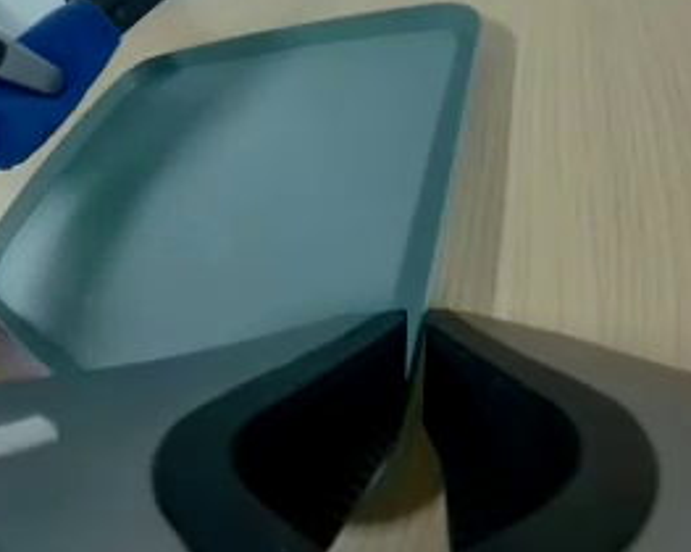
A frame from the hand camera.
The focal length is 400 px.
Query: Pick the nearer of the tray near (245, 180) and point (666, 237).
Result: point (666, 237)
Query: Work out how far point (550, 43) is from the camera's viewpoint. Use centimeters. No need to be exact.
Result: 15
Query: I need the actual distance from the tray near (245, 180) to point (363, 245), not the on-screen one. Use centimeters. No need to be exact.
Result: 7
